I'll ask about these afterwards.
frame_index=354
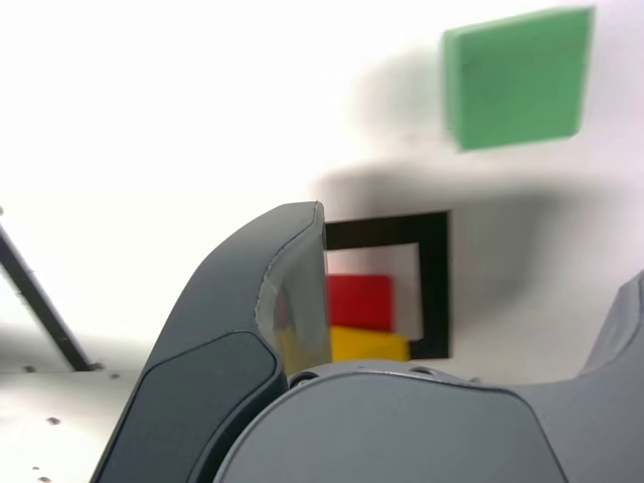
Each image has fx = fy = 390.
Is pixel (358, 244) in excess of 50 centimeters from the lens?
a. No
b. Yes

a. No

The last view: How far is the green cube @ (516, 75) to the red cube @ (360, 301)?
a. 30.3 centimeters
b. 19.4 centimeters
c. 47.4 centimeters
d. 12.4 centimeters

d. 12.4 centimeters

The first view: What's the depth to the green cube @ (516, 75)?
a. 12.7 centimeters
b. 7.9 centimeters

a. 12.7 centimeters

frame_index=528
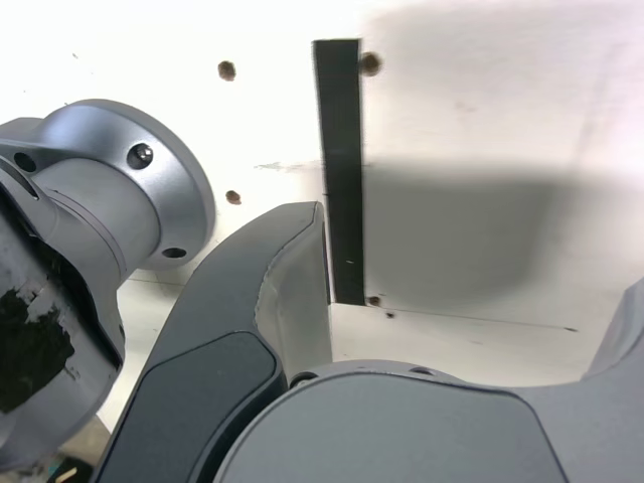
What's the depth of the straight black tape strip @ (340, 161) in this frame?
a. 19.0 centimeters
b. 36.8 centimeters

a. 19.0 centimeters

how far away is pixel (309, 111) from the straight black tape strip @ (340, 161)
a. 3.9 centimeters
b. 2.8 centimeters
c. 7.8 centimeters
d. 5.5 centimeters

b. 2.8 centimeters

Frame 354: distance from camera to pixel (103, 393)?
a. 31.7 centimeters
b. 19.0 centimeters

a. 31.7 centimeters

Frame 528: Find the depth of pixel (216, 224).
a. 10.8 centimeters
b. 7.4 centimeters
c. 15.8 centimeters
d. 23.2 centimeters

d. 23.2 centimeters

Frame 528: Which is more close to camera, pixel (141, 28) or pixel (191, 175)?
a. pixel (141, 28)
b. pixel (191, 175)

a. pixel (141, 28)

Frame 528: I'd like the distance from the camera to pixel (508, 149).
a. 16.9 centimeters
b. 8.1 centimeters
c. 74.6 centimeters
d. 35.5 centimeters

a. 16.9 centimeters

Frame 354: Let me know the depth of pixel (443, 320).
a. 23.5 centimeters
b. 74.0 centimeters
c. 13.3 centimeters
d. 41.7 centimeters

a. 23.5 centimeters

